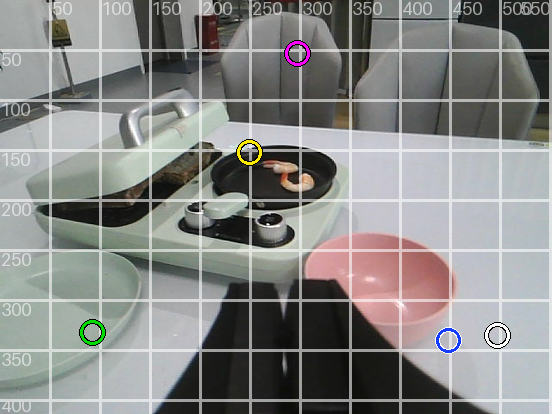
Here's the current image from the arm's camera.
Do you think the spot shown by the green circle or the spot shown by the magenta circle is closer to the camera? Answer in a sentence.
It looks like the spot shown by the green circle is nearer.
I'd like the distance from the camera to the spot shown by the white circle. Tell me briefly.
Close to 39.5 centimeters.
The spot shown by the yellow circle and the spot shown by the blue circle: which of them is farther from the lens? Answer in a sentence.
The spot shown by the yellow circle lies farther out.
